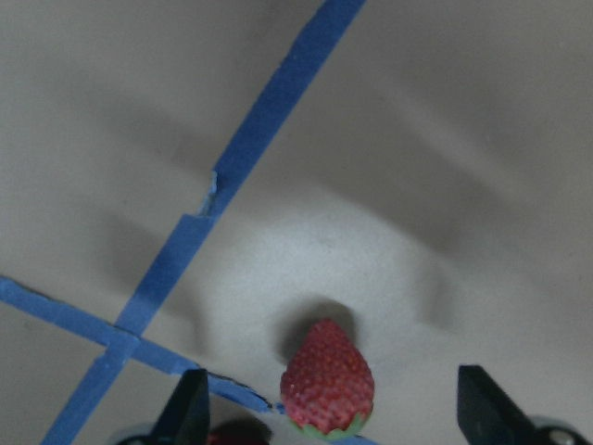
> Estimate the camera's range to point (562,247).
14.9 cm from the camera.
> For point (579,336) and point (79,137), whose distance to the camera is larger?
Point (579,336), it's more distant.
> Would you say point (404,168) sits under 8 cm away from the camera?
no
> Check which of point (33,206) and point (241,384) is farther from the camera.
Looks like point (241,384).
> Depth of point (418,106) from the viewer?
That's 12.4 cm.
